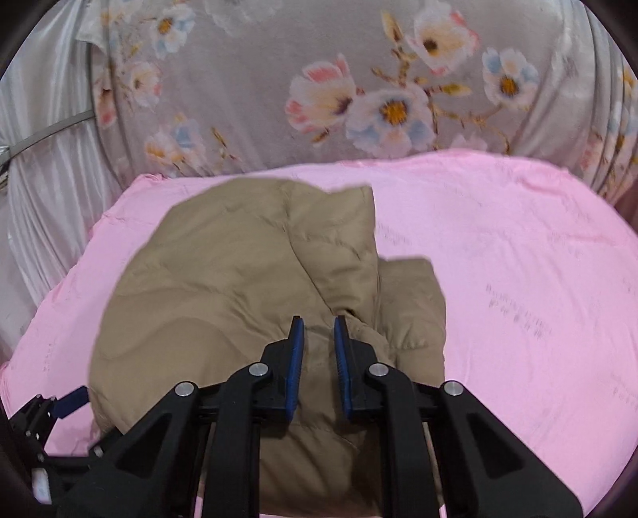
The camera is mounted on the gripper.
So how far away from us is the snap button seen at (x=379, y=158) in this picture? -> I can't tell, because I don't see any snap button.
Find the grey floral cloth and give the pixel. -> (x=279, y=79)
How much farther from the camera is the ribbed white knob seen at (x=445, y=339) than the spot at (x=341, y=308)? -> I don't see a ribbed white knob.
Does this frame include the pink sheet? (yes/no) -> yes
